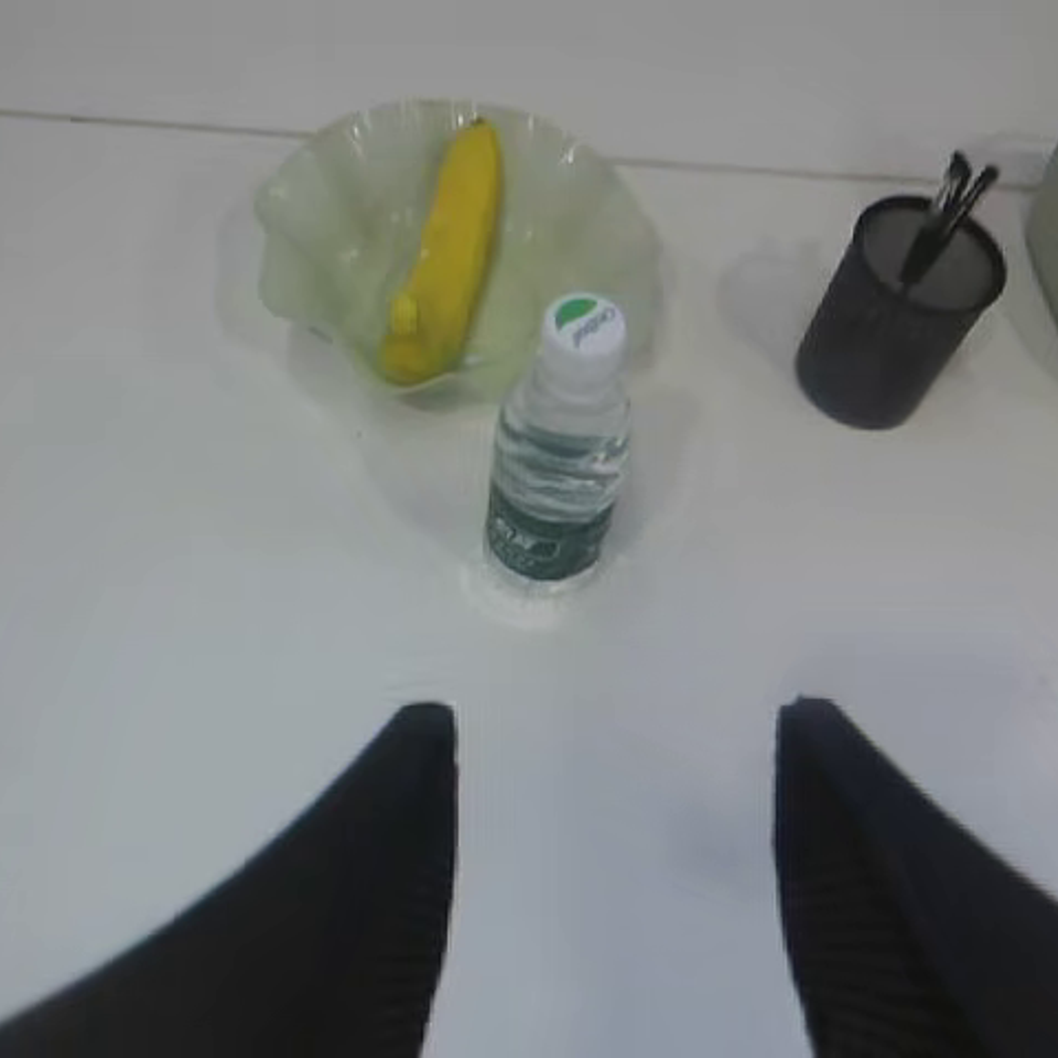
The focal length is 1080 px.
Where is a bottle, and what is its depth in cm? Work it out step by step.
Pixel: (565, 419)
Endpoints: (496, 432), (627, 447)
Size in pixels = √((627 − 496)² + (447 − 432)²) = 132 px
True size ≈ 5.7 cm
Distance from the camera = focal length × true size / size in pixels = 1080 × 5.7 / 132 = 46.6 cm
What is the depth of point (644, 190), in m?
0.716
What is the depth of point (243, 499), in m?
0.550
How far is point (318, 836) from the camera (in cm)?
8.8
